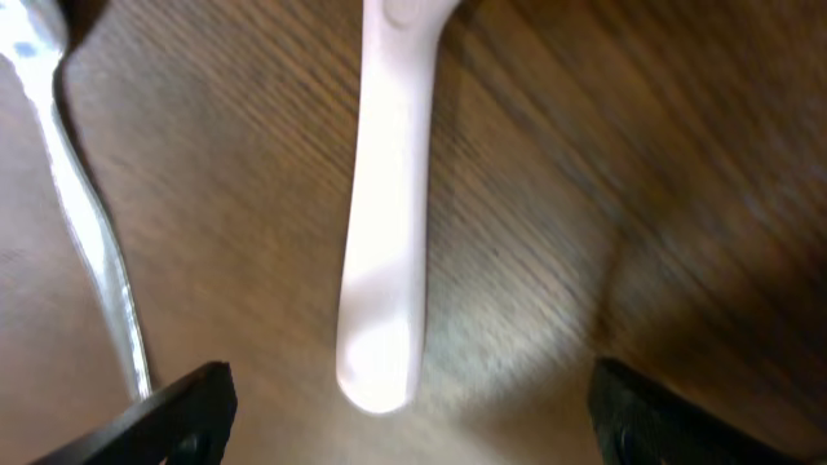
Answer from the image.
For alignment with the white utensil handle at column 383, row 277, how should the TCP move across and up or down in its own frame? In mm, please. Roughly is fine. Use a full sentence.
The sideways and vertical offset from the gripper's axis to the white utensil handle at column 383, row 277 is 6 mm left and 23 mm up.
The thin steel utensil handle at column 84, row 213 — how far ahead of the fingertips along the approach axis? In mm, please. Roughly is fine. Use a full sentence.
The thin steel utensil handle at column 84, row 213 lies ahead of the gripper tips, along the gripper axis, by 19 mm.
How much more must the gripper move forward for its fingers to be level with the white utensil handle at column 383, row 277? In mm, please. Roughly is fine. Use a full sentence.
Along where the gripper points, the separation between its tips and the white utensil handle at column 383, row 277 is 9 mm.
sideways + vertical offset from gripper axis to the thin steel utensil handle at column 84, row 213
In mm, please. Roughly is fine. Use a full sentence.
Aligning the claw with the thin steel utensil handle at column 84, row 213 in the gripper frame takes 77 mm left and 33 mm up.
